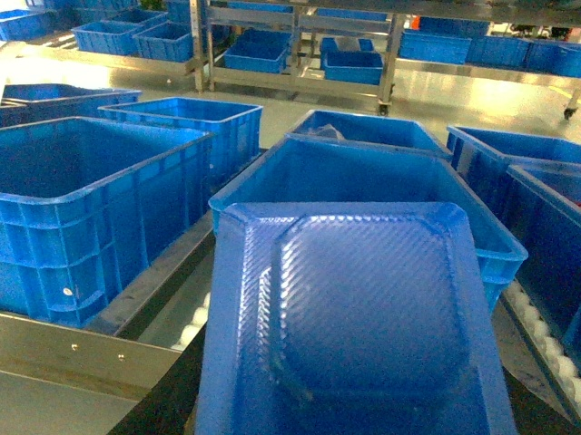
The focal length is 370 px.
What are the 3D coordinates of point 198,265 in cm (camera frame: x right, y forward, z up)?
(-15.9, 57.7, -6.4)

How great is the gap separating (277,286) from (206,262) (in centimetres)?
54.4

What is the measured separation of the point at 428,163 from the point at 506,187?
0.541 feet

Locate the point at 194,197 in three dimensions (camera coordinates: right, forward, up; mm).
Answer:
(-195, 681, 53)

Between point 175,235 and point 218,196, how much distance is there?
0.810ft

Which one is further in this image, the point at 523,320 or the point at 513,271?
the point at 523,320

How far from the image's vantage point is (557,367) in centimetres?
44.7

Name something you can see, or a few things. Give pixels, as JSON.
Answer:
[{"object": "blue bin", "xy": [363, 185]}]

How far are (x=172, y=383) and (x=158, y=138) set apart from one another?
755 mm

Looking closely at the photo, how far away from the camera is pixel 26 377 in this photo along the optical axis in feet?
1.338

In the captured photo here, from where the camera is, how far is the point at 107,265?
0.433 meters

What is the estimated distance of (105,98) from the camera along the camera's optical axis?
1.108 metres

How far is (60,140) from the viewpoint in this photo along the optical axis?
2.360 feet

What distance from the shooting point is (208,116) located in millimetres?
1234

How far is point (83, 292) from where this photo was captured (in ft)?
1.339

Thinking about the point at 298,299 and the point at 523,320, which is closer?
the point at 298,299

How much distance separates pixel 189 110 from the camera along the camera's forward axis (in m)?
1.238

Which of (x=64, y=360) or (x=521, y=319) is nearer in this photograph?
(x=64, y=360)
